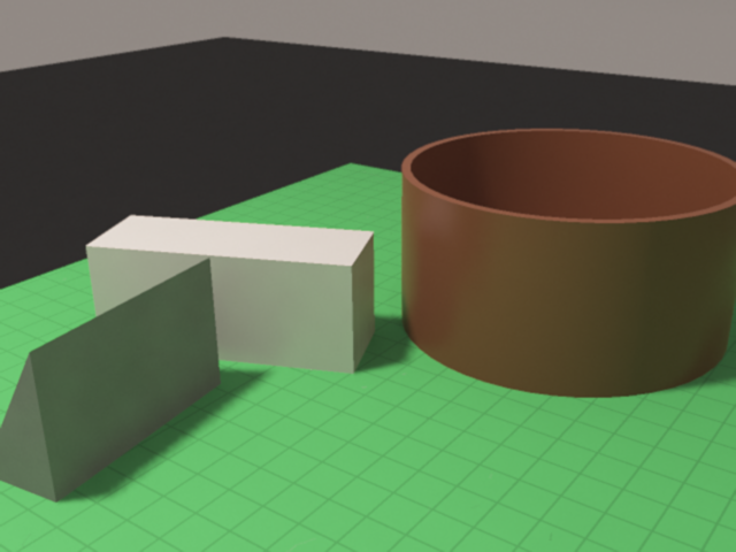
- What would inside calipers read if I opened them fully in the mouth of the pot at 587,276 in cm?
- Approximately 14.0 centimetres.
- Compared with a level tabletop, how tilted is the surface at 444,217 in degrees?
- Approximately 90 degrees.
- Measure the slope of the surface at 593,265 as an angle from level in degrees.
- Approximately 90 degrees.
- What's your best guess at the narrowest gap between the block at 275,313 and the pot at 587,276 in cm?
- Approximately 1.3 centimetres.
